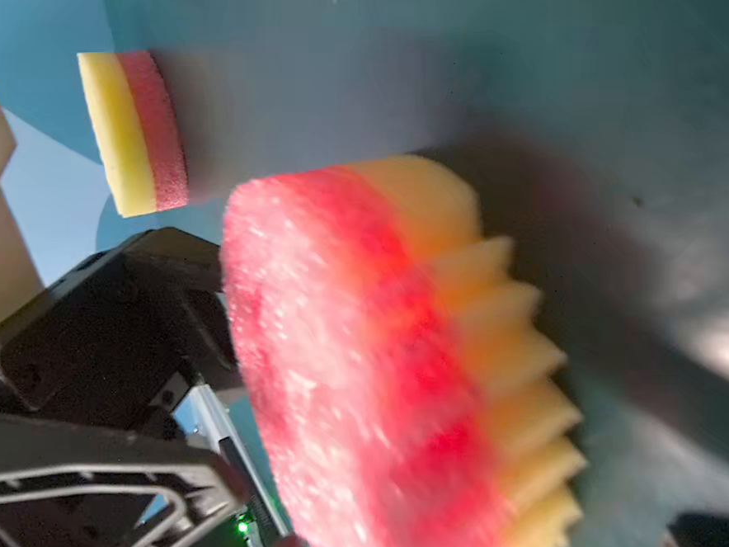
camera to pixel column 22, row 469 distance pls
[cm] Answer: It's about 14.3cm away.
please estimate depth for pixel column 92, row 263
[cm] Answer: Roughly 20.7cm from the viewpoint.
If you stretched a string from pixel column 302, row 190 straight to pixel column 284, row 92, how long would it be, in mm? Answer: Estimated: 98mm.
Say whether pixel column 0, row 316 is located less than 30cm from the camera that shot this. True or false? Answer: true
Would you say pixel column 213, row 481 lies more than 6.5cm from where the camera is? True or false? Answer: true
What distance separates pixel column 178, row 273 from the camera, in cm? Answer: 19.8cm from the camera.
